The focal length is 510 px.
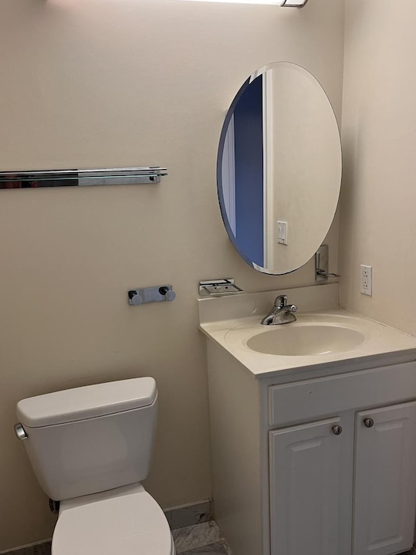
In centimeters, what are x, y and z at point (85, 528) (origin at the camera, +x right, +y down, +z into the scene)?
(-36, 74, 149)

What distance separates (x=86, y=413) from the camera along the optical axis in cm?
160

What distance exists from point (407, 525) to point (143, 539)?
0.92 metres

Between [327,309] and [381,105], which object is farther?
[327,309]

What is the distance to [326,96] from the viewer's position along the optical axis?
1895 mm

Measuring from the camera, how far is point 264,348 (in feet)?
6.06

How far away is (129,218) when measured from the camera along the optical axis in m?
1.79

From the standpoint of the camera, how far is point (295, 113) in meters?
1.89

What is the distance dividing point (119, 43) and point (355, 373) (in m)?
1.29

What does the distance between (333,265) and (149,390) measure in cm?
90

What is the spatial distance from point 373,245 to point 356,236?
0.11 meters

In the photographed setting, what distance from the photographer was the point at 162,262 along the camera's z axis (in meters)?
1.85

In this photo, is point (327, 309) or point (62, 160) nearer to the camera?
point (62, 160)

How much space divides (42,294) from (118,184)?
0.45m

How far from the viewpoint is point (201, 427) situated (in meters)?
2.01

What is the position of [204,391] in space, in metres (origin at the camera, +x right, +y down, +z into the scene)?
(-0.01, 0.45, 1.99)

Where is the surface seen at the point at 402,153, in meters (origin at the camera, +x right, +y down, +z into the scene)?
(0.62, -0.40, 1.67)

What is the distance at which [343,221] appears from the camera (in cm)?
203

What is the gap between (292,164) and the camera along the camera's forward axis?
191 cm

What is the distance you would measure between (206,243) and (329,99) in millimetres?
716
